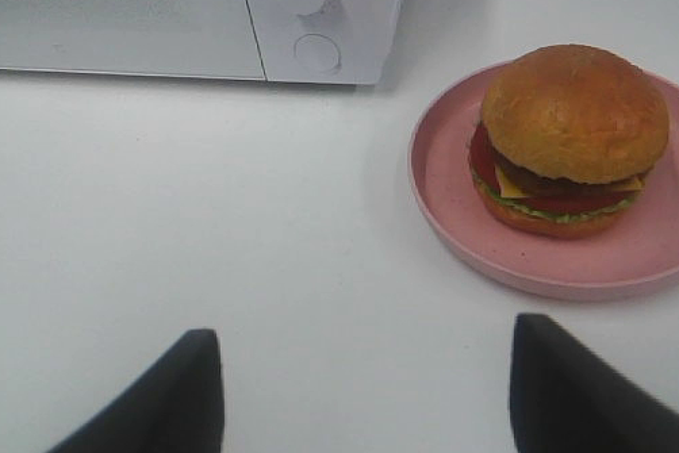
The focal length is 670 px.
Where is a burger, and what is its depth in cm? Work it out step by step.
Position in the image: (571, 135)
Edges: (537, 233), (599, 49)
Size in the image = √((599 − 537)² + (233 − 49)²) = 194 px
Actual size ≈ 11.5 cm
Distance = focal length × actual size ÷ size in the image = 670 × 11.5 ÷ 194 = 39.7 cm
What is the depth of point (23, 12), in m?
0.52
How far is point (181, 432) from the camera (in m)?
0.10
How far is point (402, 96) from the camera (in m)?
0.53
